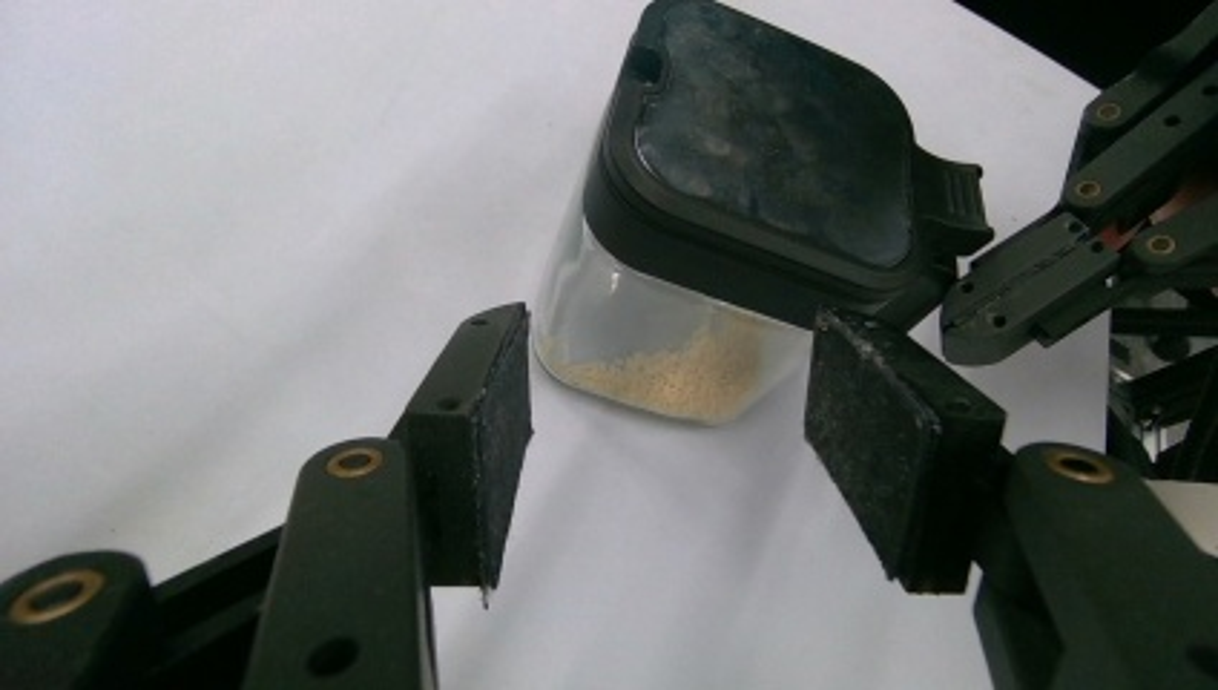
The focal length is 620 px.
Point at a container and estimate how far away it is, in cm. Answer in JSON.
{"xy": [768, 208], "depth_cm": 12.4}
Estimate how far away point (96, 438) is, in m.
0.150
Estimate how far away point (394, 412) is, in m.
0.173
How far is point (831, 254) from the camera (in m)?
0.124
